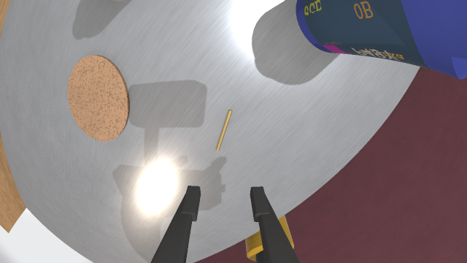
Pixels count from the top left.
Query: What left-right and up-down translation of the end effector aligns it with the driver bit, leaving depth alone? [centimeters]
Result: Left: 0.1cm, up: 1.4cm.
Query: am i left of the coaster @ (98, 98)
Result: No.
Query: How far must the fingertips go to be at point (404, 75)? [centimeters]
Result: 26.7cm.
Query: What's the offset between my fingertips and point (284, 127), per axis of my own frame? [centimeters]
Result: Right: 5.7cm, up: 1.4cm, forward: 6.8cm.
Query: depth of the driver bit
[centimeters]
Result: 15.5cm.
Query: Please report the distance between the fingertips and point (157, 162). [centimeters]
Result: 10.6cm.
